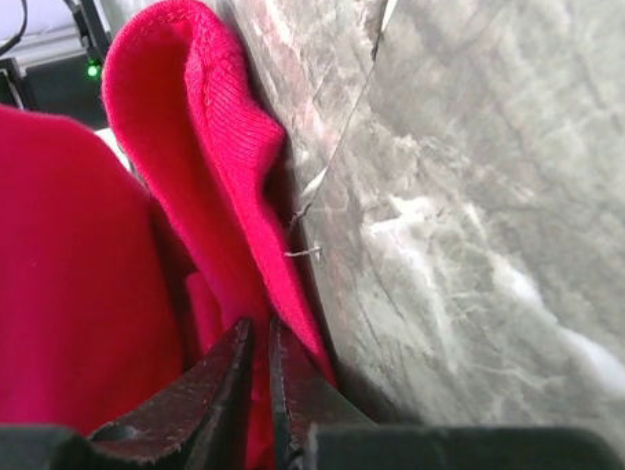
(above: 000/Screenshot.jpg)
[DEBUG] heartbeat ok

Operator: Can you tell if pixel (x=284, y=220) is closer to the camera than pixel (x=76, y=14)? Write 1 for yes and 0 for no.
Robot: 1
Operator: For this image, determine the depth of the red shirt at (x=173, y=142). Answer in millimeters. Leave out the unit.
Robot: 133
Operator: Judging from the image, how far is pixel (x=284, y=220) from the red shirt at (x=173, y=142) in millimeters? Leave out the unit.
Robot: 35
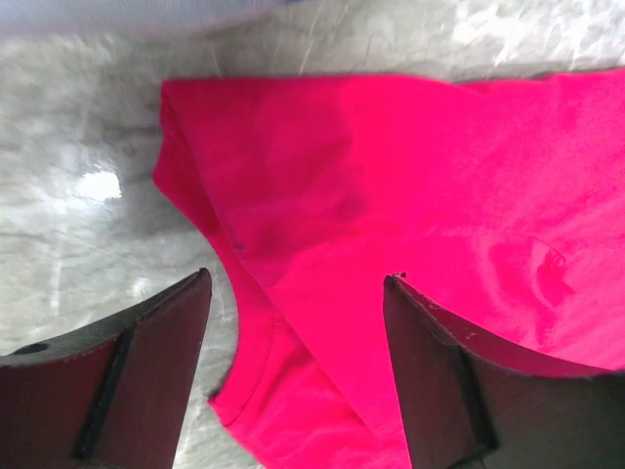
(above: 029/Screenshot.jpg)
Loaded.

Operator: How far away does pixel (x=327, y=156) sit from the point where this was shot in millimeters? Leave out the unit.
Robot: 169
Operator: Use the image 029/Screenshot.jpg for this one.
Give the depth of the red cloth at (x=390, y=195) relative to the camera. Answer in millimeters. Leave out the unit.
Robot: 188
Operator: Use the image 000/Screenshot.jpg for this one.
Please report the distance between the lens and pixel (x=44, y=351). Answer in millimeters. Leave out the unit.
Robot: 130
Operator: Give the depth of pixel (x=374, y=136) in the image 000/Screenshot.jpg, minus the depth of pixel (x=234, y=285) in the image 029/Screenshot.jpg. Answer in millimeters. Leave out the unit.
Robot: -122
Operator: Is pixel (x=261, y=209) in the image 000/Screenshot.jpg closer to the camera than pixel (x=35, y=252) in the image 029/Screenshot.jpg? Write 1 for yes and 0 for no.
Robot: 1
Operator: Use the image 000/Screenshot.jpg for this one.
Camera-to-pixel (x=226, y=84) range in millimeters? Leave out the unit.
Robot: 109
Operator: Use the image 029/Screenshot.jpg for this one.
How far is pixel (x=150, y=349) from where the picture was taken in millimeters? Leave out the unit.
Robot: 95
